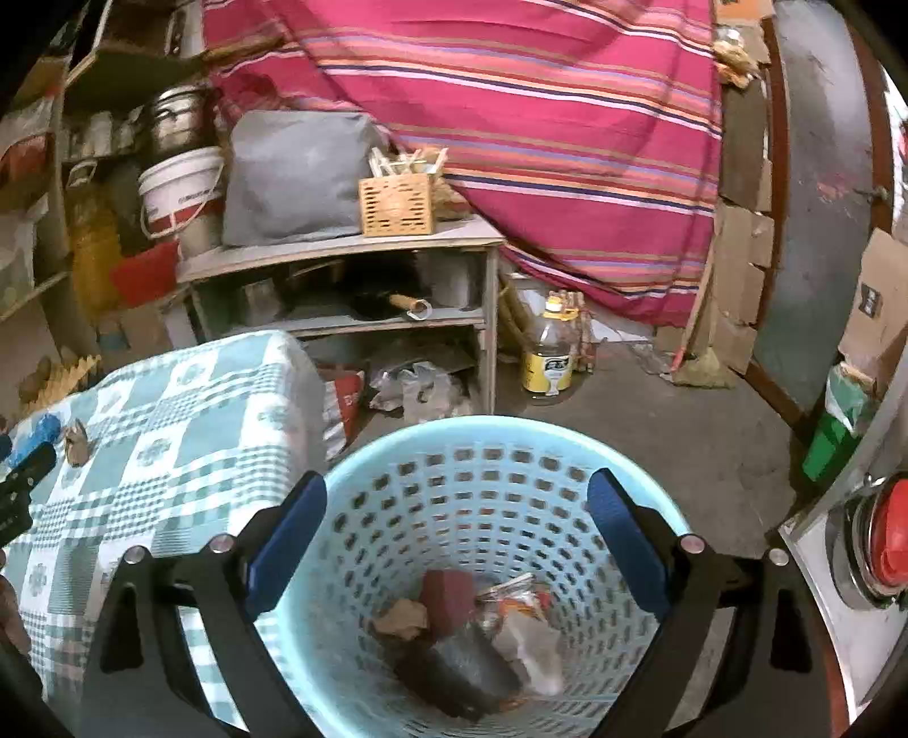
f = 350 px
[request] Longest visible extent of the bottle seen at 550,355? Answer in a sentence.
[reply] A ruler laid along the bottle seen at 550,355 would read about 31.1 cm.
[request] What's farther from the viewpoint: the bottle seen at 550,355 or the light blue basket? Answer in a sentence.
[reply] Depth comparison of the bottle seen at 550,355 and the light blue basket: the farther is the bottle.
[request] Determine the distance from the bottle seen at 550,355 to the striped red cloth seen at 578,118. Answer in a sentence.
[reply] Going straight from the bottle seen at 550,355 to the striped red cloth seen at 578,118 covers 75.9 cm.
